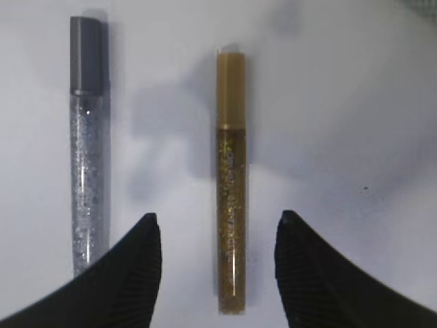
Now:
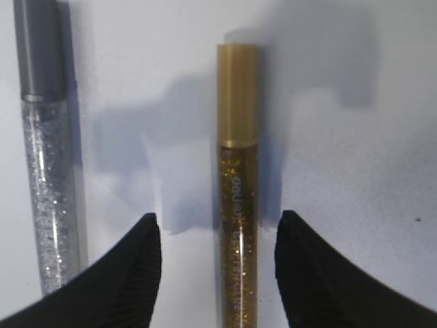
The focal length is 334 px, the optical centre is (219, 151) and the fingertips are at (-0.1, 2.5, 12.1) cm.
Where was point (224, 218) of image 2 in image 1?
[221, 185]
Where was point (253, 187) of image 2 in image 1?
[242, 161]
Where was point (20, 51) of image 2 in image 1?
[72, 55]
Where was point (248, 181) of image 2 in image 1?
[239, 156]
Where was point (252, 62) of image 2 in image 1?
[242, 67]
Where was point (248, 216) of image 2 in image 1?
[238, 184]
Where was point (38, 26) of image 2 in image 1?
[87, 37]
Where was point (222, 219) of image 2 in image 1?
[219, 184]
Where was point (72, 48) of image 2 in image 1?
[108, 56]
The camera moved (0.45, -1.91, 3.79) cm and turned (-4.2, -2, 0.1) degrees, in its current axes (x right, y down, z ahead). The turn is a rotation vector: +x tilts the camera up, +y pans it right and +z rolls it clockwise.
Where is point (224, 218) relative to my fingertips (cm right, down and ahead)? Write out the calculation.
Match in image 1: (221, 185)
Lens distortion: small
With the camera's turn undone = (221, 185) rotated by (4.2, 2, -0.1) degrees = (233, 160)
Shift in y = 160 - 218 = -58 px
Pixels from centre = 160 - 151 = 9 px
Depth = (focal length * move down - pixels from centre * move ahead) / shift = (334 * (-1.91) - 9 * 3.79) / (-58) = (-637.94 - 34.11) / (-58) = -672.05 / (-58) = 11.6 cm
Right of the camera = (x - centre x) * depth / focal length = (224 - 219) * 11.6 / 334 = 0.2 cm
Down from the camera = (y - centre y) * depth / focal length = (218 - 151) * 11.6 / 334 = 2.3 cm
Offset = (right, down, depth) - fingertips = (0.2, 2.3, 11.6) - (-0.1, 2.5, 12.1) = (0.3, -0.2, -0.5) cm
If I closed now, would that point be between the fingertips? yes
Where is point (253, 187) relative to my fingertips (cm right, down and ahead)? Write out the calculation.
Match in image 1: (242, 161)
Lens distortion: small
With the camera's turn undone = (242, 161) rotated by (4.2, 2, -0.1) degrees = (254, 136)
Shift in y = 136 - 187 = -51 px
Pixels from centre = 136 - 151 = -15 px
Depth = (focal length * move down - pixels from centre * move ahead) / shift = (334 * (-1.91) - (-15) * 3.79) / (-51) = (-637.94 - (-56.85)) / (-51) = -581.09 / (-51) = 11.4 cm
Right of the camera = (x - centre x) * depth / focal length = (253 - 219) * 11.4 / 334 = 1.2 cm
Down from the camera = (y - centre y) * depth / focal length = (187 - 151) * 11.4 / 334 = 1.2 cm
Offset = (right, down, depth) - fingertips = (1.2, 1.2, 11.4) - (-0.1, 2.5, 12.1) = (1.3, -1.3, -0.7) cm
If I closed now, would that point be between the fingertips? maybe
